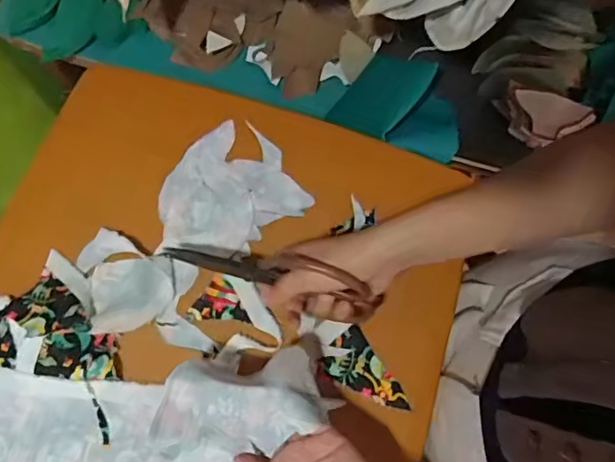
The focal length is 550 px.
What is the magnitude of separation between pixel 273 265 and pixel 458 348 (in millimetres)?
213

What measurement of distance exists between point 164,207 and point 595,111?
52.4cm

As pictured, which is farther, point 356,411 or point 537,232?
point 356,411

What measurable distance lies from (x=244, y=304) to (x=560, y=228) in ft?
0.96

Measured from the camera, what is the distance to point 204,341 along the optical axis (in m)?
0.54

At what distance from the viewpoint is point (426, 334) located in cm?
67.8

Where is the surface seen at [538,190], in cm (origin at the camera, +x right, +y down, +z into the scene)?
(16.7, -2.9, 40.6)

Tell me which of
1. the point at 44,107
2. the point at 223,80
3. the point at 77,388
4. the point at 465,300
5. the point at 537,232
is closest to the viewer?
the point at 537,232

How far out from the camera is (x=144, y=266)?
551mm

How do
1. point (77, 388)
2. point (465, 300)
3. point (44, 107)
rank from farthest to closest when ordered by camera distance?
1. point (44, 107)
2. point (465, 300)
3. point (77, 388)

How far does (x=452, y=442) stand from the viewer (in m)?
0.47

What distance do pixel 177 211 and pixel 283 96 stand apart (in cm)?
23.8

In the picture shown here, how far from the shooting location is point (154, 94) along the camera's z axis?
2.097 feet

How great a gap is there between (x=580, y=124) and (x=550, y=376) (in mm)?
442

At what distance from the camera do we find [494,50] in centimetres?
67.9

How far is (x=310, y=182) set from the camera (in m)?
0.61

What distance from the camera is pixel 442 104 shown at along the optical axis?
0.68 meters

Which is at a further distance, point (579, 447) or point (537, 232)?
point (537, 232)

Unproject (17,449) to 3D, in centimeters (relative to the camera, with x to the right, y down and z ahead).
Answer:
(-27.9, 21.0, 50.9)

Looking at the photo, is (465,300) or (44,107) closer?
(465,300)

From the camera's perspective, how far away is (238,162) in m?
0.59

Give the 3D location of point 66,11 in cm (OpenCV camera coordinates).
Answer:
(-33.7, -30.7, 74.4)

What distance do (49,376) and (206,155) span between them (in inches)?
10.76
